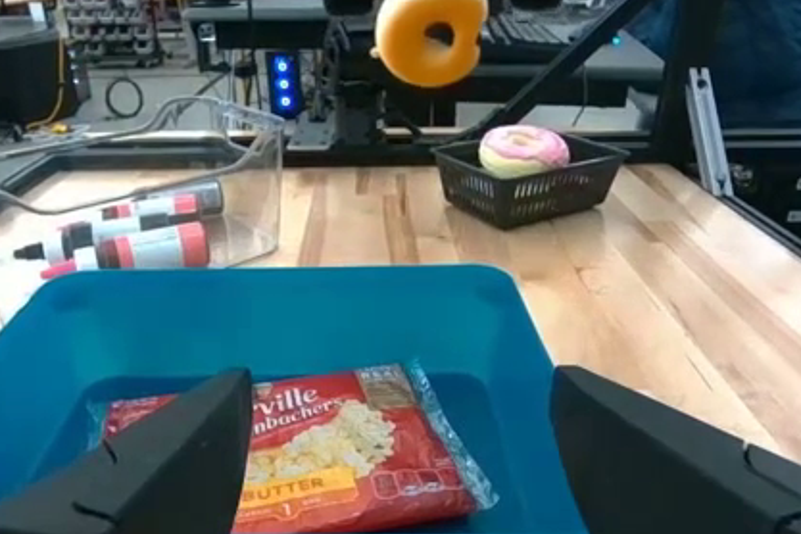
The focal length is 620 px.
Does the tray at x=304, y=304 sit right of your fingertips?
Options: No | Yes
No
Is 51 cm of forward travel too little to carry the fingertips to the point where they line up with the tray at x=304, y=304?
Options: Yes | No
No
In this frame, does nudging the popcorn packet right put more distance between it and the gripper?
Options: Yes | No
No
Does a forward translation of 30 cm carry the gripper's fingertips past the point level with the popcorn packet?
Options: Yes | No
Yes
